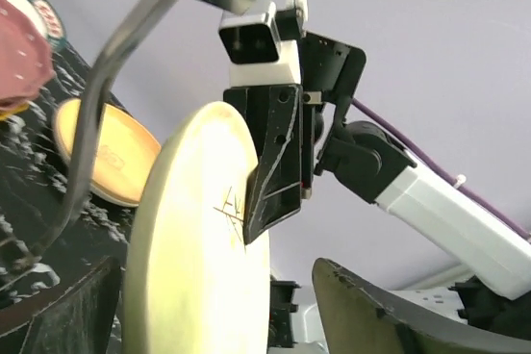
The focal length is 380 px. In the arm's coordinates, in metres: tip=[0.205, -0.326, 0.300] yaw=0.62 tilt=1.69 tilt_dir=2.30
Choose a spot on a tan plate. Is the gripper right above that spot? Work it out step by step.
Tan plate: at (196, 291)
Where the gripper would land: (191, 288)
Offset right in the picture ≈ 0.007 m
Offset up in the picture ≈ 0.005 m
Picture right, in the arm's axes = (cos(yaw), sin(yaw)) = (cos(0.62), sin(0.62)) = (0.814, 0.581)
Picture up, in the arm's axes = (-sin(yaw), cos(yaw)) = (-0.581, 0.814)
Move = offset right × picture right + offset up × picture up = 0.007 × (0.814, 0.581) + 0.005 × (-0.581, 0.814) = (0.003, 0.008) m
New position = tip + move = (0.205, -0.326) + (0.003, 0.008) = (0.208, -0.318) m
Distance to move = √(0.003² + 0.008²) = 0.009 m
Lined up (within 0.02 m)? 0.009 < 0.02, so yes
